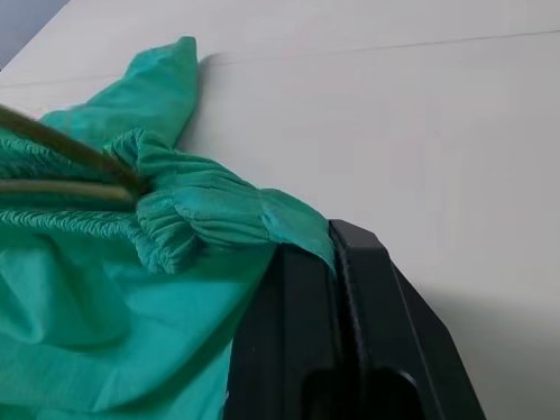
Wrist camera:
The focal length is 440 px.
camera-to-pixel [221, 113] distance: 0.318 m.
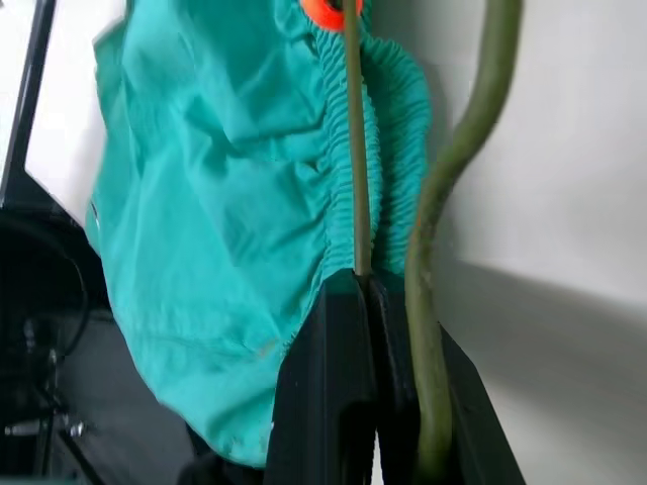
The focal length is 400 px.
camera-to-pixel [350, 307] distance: 0.070 m.
